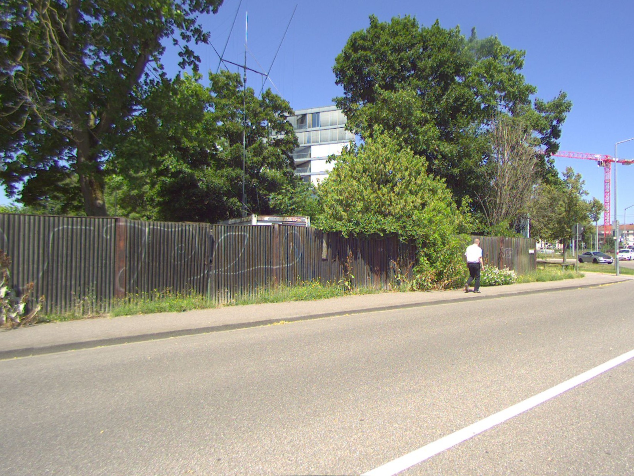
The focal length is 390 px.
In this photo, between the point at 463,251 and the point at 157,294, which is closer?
the point at 157,294

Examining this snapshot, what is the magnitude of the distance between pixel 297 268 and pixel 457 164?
12.4 m

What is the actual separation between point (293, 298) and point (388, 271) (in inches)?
179

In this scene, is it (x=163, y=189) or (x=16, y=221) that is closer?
(x=16, y=221)

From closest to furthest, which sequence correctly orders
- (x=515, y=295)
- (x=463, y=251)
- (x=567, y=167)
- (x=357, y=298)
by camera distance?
1. (x=357, y=298)
2. (x=515, y=295)
3. (x=463, y=251)
4. (x=567, y=167)

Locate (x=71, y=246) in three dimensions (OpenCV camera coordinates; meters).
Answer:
(-5.14, 0.18, 8.26)

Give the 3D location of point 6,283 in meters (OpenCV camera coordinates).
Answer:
(-5.89, 0.83, 7.52)

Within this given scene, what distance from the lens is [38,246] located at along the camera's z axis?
7951 millimetres

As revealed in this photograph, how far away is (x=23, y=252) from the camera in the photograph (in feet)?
25.7

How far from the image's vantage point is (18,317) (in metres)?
7.58

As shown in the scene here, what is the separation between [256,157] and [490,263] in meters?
17.3

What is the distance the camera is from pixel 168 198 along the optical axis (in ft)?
99.6

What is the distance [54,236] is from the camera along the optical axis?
26.6 ft

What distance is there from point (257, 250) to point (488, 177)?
1425 cm

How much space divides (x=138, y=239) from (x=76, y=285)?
4.96ft

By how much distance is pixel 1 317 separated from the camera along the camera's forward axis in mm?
7453

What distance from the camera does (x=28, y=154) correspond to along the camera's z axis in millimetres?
14312

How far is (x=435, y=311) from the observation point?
30.4 feet

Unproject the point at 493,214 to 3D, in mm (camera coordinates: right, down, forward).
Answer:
(9302, -1197, 20345)

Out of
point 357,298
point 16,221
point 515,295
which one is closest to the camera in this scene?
point 16,221

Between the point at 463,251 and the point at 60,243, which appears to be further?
the point at 463,251

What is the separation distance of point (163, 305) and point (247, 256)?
8.21 ft

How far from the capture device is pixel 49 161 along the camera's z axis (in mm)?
17556
